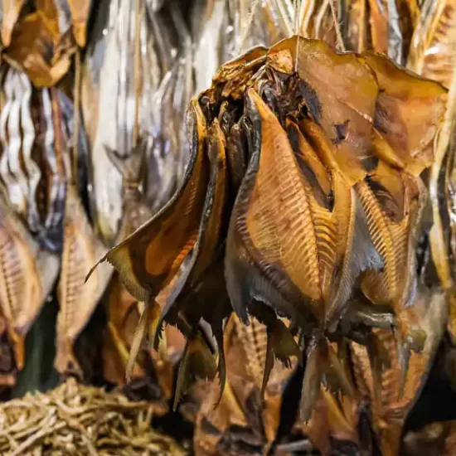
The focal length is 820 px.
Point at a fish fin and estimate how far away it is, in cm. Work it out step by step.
Pixel: (311, 380)
Endpoints: (305, 422), (317, 340)
Apparent size = √((317 − 305)² + (422 − 340)²) = 83 px
Physical size ≈ 8.0 cm
Distance from the camera = focal length × physical size ÷ apparent size = 820 × 8.0 ÷ 83 = 79.0 cm
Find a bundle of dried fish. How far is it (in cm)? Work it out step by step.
Pixel: (294, 212)
Endpoints: (178, 395), (371, 53)
Apparent size = √((371 − 178)² + (395 − 53)²) = 393 px
Physical size ≈ 38.9 cm
Distance from the camera = focal length × physical size ÷ apparent size = 820 × 38.9 ÷ 393 = 81.2 cm
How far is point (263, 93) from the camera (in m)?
0.790
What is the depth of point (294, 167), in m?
0.760
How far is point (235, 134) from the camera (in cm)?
80.1
